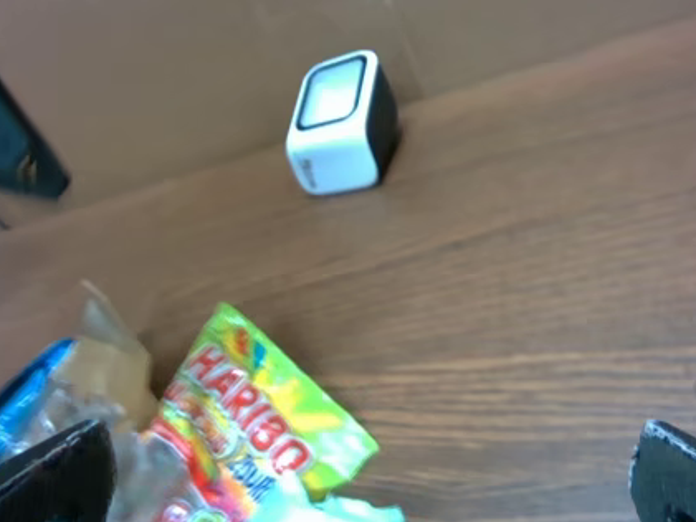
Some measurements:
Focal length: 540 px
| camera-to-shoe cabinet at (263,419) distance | not in the image |
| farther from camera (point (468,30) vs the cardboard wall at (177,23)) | the cardboard wall at (177,23) |
